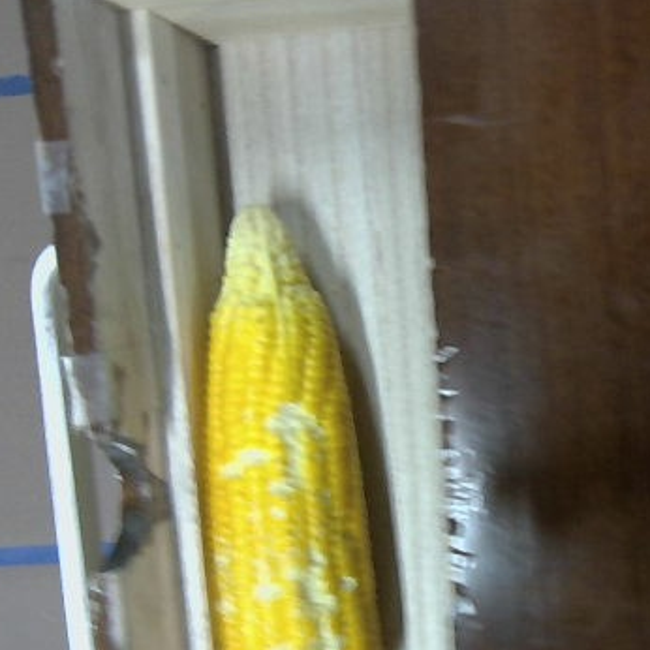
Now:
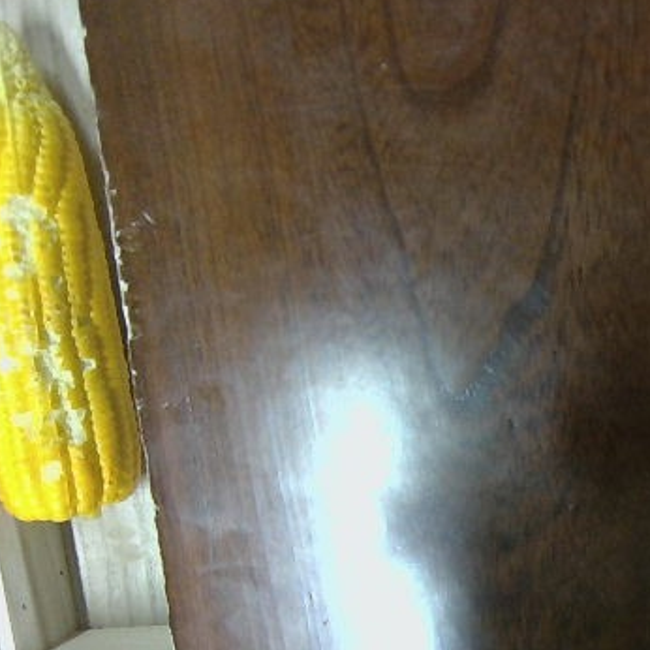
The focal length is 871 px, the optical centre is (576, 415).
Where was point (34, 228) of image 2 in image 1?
[303, 438]
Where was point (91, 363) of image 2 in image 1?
[350, 581]
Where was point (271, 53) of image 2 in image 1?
[640, 289]
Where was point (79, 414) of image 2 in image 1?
[338, 640]
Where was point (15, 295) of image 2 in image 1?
[282, 515]
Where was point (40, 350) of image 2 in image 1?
[304, 574]
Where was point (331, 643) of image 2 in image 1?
out of view
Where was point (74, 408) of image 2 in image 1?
[333, 634]
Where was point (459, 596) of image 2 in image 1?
out of view
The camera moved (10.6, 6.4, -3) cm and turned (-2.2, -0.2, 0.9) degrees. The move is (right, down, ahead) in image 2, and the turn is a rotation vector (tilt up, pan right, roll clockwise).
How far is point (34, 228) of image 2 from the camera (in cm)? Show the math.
In image 1: (303, 438)
Lens distortion: small
Without the rotation = (303, 438) rotated by (2.2, 0.2, -0.9) degrees = (307, 409)
Disparity in x = 307 - 34 = 273 px
Pixels from centre = 307 - 576 = -269 px
Depth = (focal length · move right - pixels from centre · move ahead) / disparity = (871 · 10.6 - (-269) · (-3)) / 273 = (9232.6 - 807) / 273 = 8425.6 / 273 = 30.9 cm
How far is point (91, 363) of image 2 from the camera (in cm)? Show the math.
In image 1: (350, 581)
Lens distortion: small
Without the rotation = (350, 581) rotated by (2.2, 0.2, -0.9) degrees = (357, 550)
Disparity in x = 357 - 91 = 266 px
Pixels from centre = 357 - 576 = -219 px
Depth = (focal length · move right - pixels from centre · move ahead) / disparity = (871 · 10.6 - (-219) · (-3)) / 266 = (9232.6 - 657) / 266 = 8575.6 / 266 = 32.2 cm
